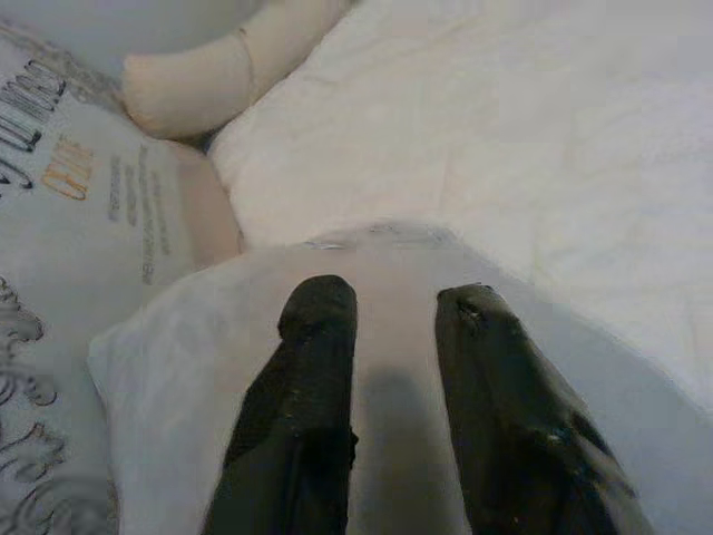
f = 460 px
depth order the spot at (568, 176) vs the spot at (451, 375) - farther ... The spot at (568, 176).
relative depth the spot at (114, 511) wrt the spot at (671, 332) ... -4.4 centimeters.
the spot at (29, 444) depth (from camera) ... 22.6 centimeters.
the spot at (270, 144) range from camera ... 85.0 centimeters.
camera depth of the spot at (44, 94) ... 66.6 centimeters.
